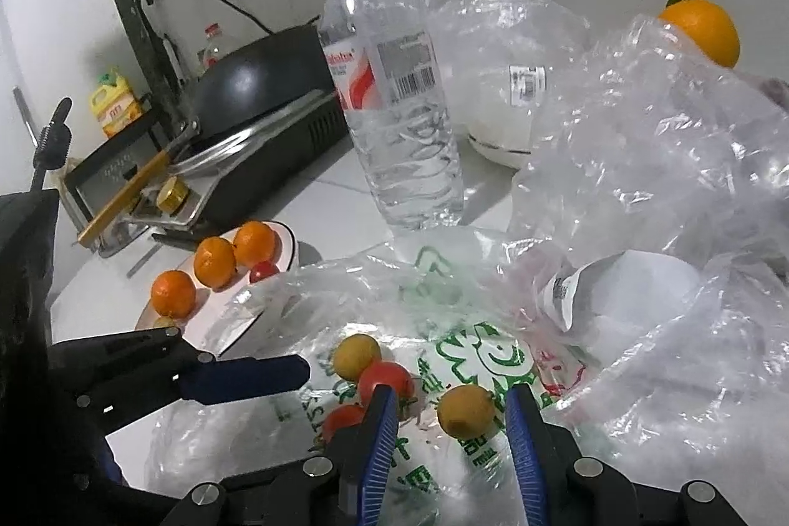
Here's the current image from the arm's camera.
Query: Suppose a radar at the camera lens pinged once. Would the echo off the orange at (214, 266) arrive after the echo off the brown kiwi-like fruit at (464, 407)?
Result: yes
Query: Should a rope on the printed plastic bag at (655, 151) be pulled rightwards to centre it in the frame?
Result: no
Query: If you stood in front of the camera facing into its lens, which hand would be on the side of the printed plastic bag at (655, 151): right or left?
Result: left
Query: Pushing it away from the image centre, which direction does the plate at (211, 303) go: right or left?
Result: left
